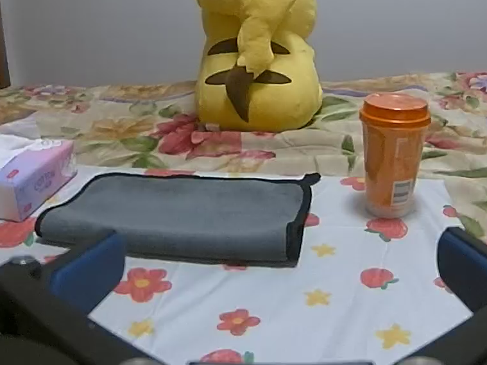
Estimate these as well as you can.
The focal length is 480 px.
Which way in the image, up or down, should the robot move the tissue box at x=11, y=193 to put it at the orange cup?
up
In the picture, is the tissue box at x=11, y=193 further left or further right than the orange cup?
left
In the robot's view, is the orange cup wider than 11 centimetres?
nope
